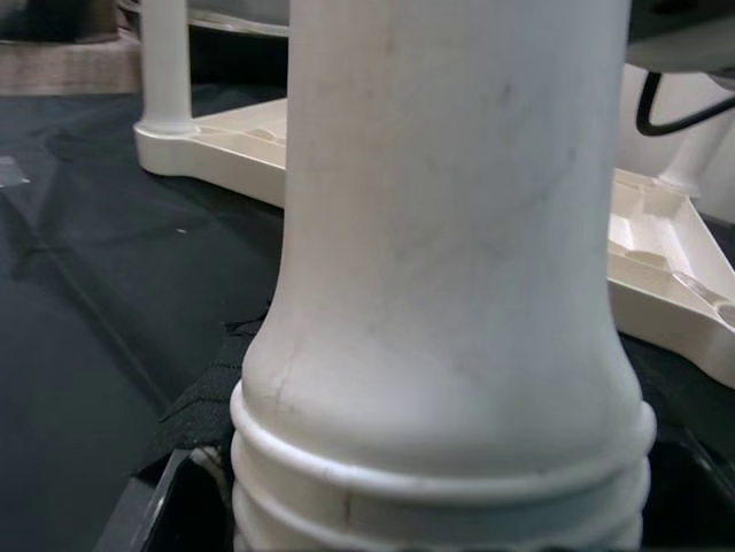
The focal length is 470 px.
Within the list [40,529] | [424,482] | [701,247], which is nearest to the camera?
[424,482]

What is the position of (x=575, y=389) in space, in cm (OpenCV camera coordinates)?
(2.7, 1.5, 6.2)

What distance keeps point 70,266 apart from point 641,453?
0.304 meters

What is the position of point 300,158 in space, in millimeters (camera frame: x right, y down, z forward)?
(-10, -16, 65)

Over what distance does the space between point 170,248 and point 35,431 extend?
0.485 feet

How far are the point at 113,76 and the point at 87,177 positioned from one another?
0.629 m

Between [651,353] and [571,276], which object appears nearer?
[571,276]

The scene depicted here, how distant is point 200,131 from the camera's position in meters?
0.415

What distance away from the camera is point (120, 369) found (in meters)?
0.215

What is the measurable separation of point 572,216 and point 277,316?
1.68 inches

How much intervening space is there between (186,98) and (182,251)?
0.171 meters

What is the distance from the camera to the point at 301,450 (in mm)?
59

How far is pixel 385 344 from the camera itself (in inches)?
2.36

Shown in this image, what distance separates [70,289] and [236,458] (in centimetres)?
24.5

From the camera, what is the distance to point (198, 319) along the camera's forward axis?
25.4 cm

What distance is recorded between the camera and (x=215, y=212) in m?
0.364

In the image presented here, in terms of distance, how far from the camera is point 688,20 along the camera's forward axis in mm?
89

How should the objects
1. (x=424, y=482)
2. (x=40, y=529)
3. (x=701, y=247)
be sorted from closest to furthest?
1. (x=424, y=482)
2. (x=40, y=529)
3. (x=701, y=247)

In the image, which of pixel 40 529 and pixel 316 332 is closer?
pixel 316 332

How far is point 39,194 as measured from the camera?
13.40 inches

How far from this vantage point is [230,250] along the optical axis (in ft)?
1.048

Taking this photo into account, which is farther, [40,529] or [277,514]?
[40,529]

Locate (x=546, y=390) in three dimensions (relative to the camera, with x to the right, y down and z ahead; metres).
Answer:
(0.023, 0.015, 0.060)
